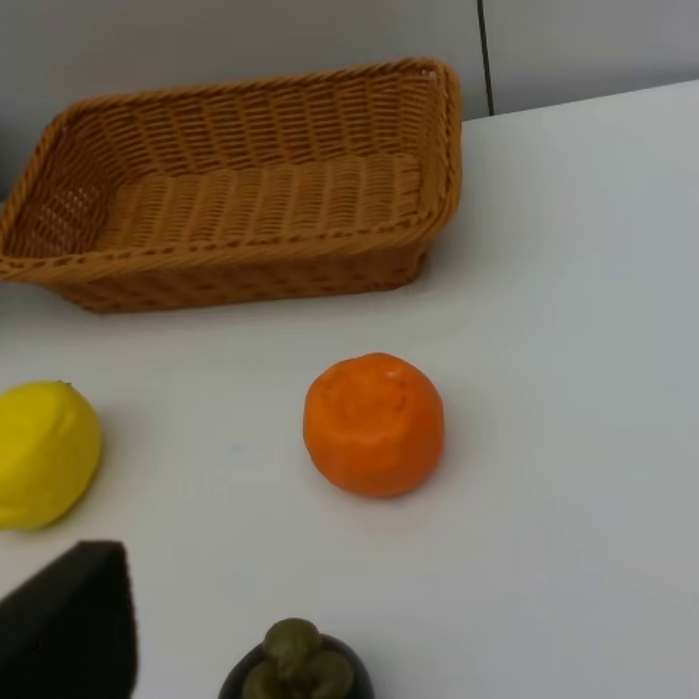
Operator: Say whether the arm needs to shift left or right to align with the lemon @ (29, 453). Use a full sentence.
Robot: With the gripper as reference, the lemon @ (29, 453) sits to the left.
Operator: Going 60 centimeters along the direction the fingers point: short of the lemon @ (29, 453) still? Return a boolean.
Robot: False
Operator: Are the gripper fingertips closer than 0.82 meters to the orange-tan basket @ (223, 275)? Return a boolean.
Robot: True
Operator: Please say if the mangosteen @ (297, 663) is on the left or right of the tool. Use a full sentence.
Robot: From the hand's current position, the mangosteen @ (297, 663) is to the left.
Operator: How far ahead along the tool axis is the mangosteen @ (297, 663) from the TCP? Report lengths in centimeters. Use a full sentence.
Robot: Only counting the approach direction, the mangosteen @ (297, 663) is forward of the fingertip plane by 16.7 centimeters.
